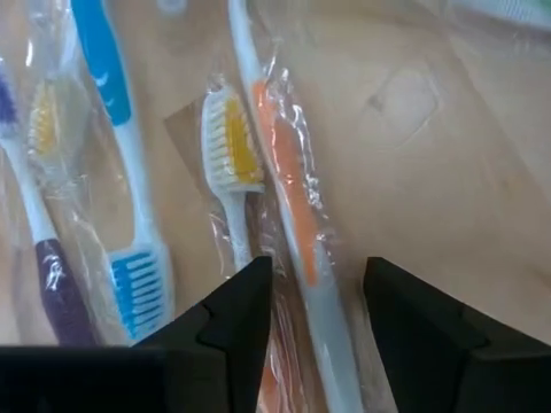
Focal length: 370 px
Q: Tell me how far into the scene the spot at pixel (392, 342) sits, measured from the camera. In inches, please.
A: 3.4 inches
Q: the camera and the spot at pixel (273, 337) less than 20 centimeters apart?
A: yes
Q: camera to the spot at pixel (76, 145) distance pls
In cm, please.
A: 12.1 centimeters
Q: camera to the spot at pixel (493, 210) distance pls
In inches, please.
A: 4.1 inches
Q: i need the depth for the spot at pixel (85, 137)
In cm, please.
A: 12.1 centimeters
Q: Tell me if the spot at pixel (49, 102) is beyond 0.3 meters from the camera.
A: no
